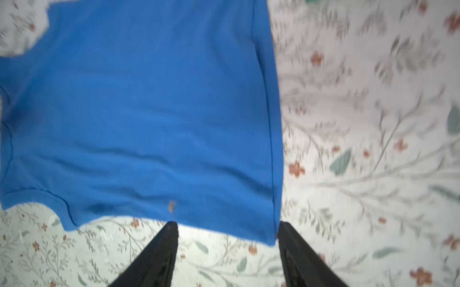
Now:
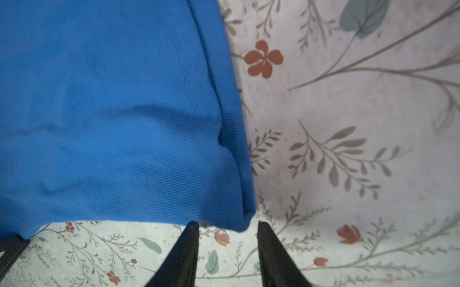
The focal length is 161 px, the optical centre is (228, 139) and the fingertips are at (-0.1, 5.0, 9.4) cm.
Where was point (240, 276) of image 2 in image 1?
[258, 276]
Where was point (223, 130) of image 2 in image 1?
[272, 194]
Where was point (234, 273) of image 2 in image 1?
[255, 273]
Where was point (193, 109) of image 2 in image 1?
[260, 182]
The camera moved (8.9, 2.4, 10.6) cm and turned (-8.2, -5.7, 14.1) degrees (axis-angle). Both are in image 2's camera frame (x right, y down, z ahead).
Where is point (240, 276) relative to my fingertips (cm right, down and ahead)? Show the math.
In image 1: (258, 276)
Lens distortion: small
Corrected for the turn = (258, 276) rotated by (8.2, 5.7, -14.1) degrees = (299, 232)
Disparity in x = 299 - 240 = 59 px
Pixels from centre = 299 - 228 = 71 px
Depth = (focal length * move right - pixels from centre * move ahead) / disparity = (161 * 8.9 - 71 * 10.6) / 59 = (1432.9 - 752.6) / 59 = 680.3 / 59 = 11.5 cm
Right of the camera: about 0.8 cm
Down from the camera: about 9.2 cm
Offset = (right, down, depth) - fingertips = (0.8, 9.2, 11.5) - (-0.1, 5.0, 9.4) = (0.9, 4.2, 2.1) cm
Between the fingers? no
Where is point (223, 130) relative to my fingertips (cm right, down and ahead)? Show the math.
In image 1: (272, 194)
Lens distortion: small
Corrected for the turn = (272, 194) rotated by (8.2, 5.7, -14.1) degrees = (297, 157)
Disparity in x = 297 - 223 = 74 px
Pixels from centre = 297 - 228 = 69 px
Depth = (focal length * move right - pixels from centre * move ahead) / disparity = (161 * 8.9 - 69 * 10.6) / 74 = (1432.9 - 731.4) / 74 = 701.5 / 74 = 9.5 cm
Right of the camera = (x - centre x) * depth / focal length = (223 - 228) * 9.5 / 161 = -0.3 cm
Down from the camera = (y - centre y) * depth / focal length = (130 - 139) * 9.5 / 161 = -0.5 cm
Offset = (right, down, depth) - fingertips = (-0.3, -0.5, 9.5) - (-0.1, 5.0, 9.4) = (-0.2, -5.5, 0.1) cm
Between the fingers? no
